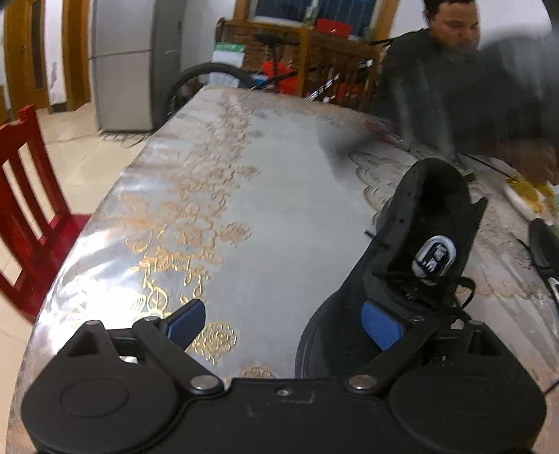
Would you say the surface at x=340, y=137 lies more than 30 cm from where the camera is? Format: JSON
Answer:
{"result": true}
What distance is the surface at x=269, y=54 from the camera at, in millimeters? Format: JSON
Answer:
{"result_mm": 1678}
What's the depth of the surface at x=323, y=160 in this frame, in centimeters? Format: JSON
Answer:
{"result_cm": 39.4}
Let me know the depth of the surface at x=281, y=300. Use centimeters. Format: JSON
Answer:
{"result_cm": 21.5}
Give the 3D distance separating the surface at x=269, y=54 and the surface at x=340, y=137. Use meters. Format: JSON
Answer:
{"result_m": 1.643}
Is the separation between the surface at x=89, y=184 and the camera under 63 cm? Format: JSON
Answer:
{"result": false}
